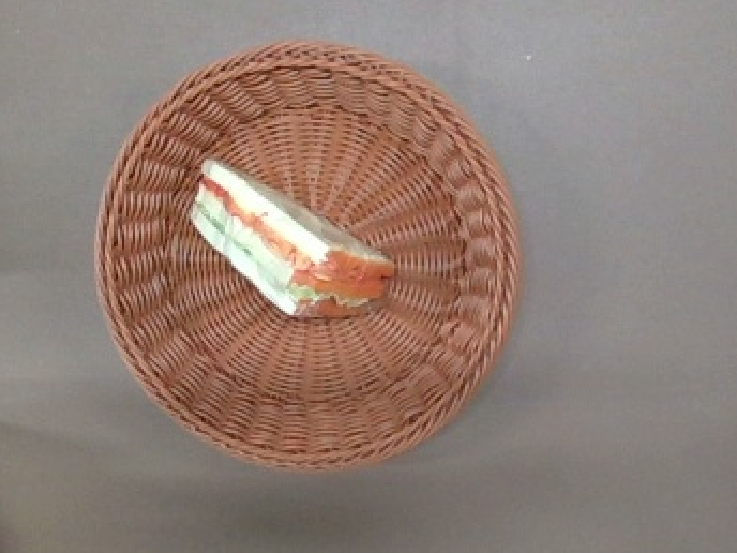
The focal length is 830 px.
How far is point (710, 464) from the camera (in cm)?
65.1
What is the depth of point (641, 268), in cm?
62.0
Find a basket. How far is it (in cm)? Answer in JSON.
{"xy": [168, 344], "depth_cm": 61.3}
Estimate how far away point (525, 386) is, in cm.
64.1
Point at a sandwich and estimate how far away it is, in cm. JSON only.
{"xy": [290, 238], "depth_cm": 50.9}
